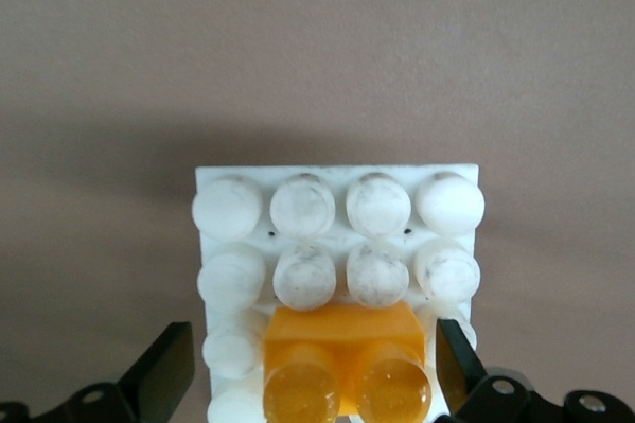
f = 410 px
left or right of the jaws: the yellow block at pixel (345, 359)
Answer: right
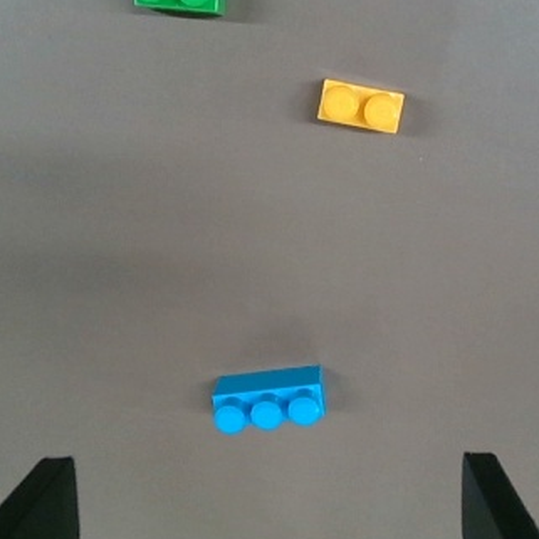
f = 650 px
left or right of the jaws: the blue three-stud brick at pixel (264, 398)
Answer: left
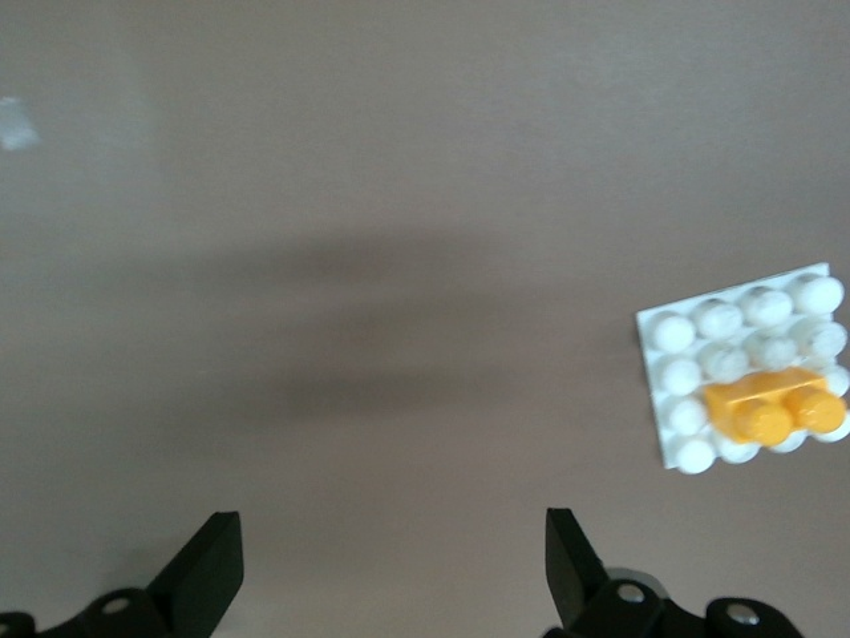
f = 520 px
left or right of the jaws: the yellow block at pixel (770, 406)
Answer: right
